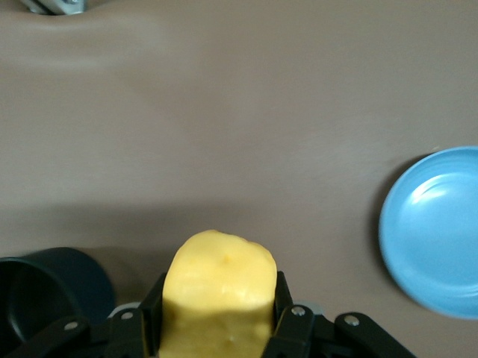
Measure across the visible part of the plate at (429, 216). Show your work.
Real size ≈ 18.0 cm
Edges: (428, 156), (428, 308)
Size in the image = 308 − 156 = 152 px
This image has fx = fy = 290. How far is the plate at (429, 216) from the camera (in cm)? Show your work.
Distance = focal length × real size / size in the image = 290 × 18.0 / 152 = 34.3 cm
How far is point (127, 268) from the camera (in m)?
0.390
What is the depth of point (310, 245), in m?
0.370
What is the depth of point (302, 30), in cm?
38.1
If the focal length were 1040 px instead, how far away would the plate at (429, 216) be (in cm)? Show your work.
Distance = focal length × real size / size in the image = 1040 × 18.0 / 152 = 123.2 cm
